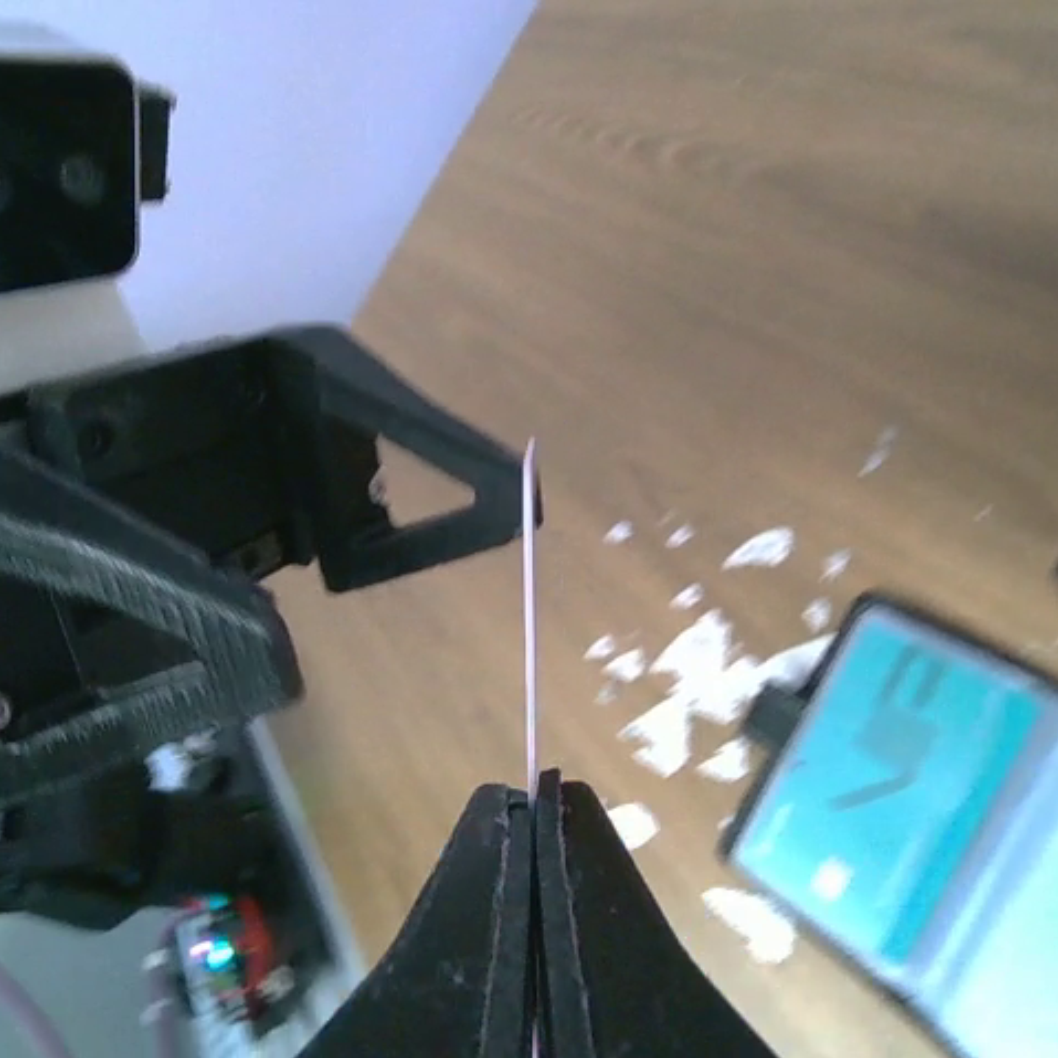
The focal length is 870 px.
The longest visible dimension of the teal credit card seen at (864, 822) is 94 millimeters.
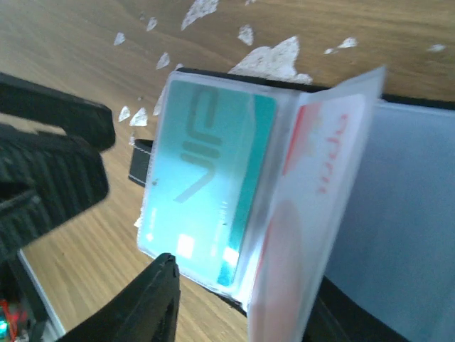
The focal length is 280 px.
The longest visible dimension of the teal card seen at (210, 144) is 85 millimeters.
